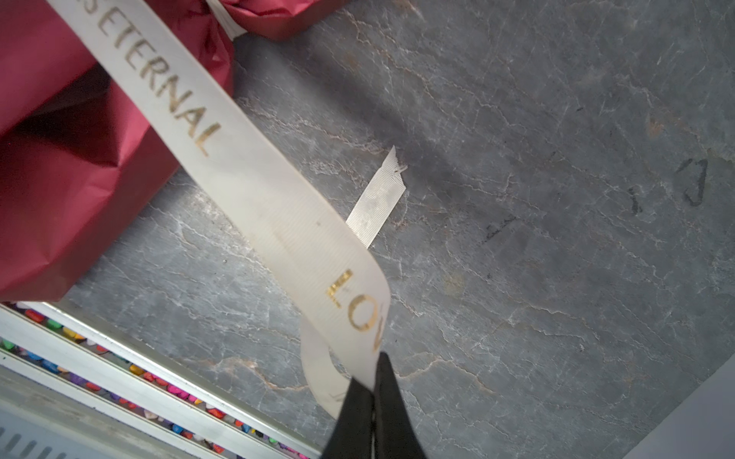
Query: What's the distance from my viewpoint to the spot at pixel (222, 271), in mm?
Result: The camera sees the spot at pixel (222, 271) at a depth of 191 mm.
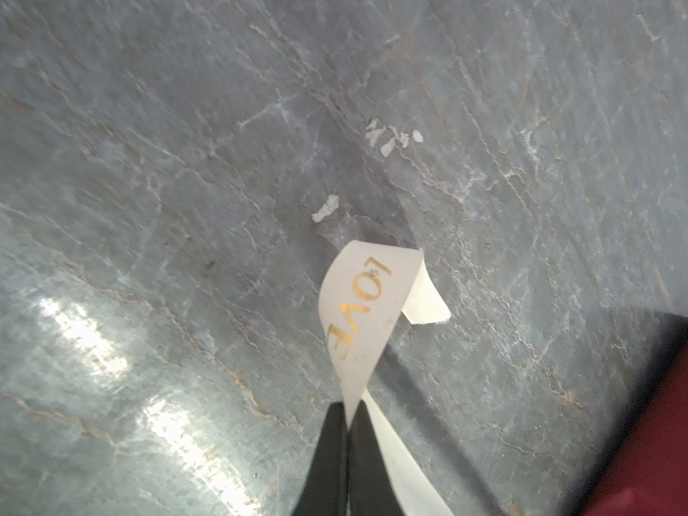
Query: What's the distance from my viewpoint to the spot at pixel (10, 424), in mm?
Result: The camera sees the spot at pixel (10, 424) at a depth of 106 mm.
